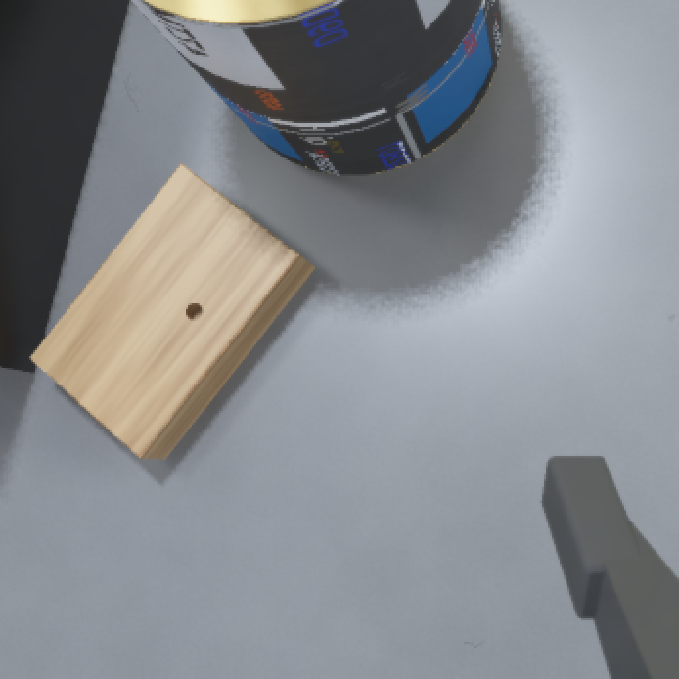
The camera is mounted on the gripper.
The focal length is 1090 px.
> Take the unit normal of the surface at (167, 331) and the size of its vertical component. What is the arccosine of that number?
Approx. 0 deg.
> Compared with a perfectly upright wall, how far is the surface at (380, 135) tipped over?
Approx. 0 deg.
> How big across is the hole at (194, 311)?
Approx. 0.004 metres.
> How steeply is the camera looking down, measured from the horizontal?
Approx. 77 deg.
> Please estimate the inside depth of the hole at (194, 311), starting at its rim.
Approx. 0.006 metres.
